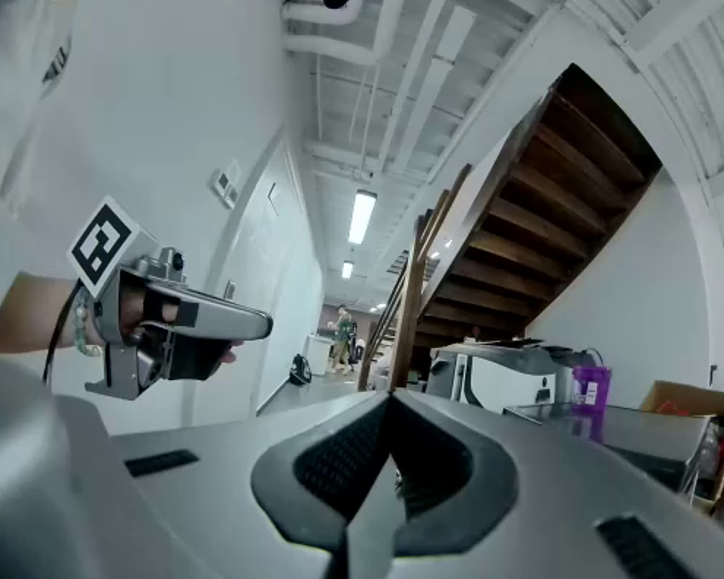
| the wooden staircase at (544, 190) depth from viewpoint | 3.5 feet. |
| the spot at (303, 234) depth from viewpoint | 8.0 feet. |
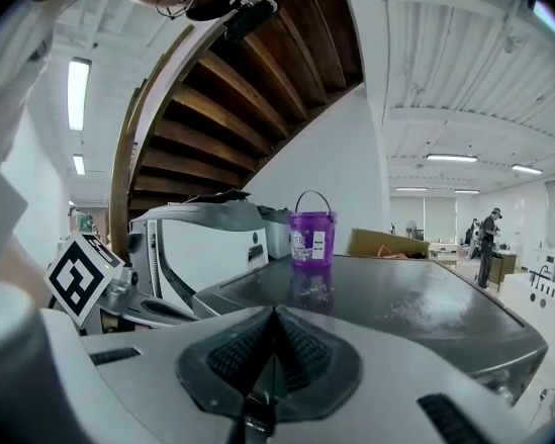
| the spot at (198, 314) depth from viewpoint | 0.8 feet. |
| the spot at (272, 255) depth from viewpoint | 3.9 feet. |
